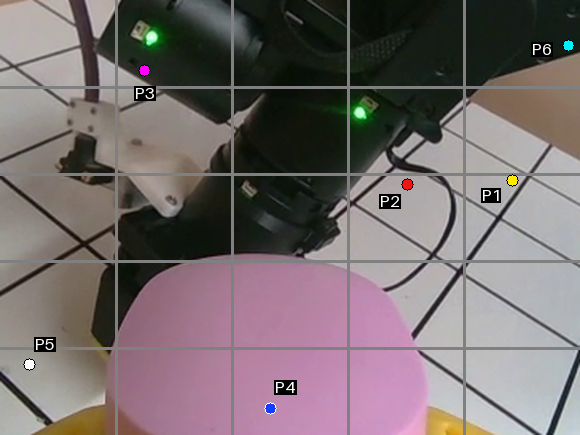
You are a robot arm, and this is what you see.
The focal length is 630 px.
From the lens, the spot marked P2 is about 57.0 cm away.
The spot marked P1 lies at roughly 62.8 cm from the camera.
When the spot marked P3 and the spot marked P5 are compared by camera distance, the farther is the spot marked P5.
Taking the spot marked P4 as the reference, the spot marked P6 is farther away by 15.7 cm.
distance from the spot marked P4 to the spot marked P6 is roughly 20.1 cm
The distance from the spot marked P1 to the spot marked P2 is 12.6 cm.
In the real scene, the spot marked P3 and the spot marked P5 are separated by 18.6 cm, point to point.
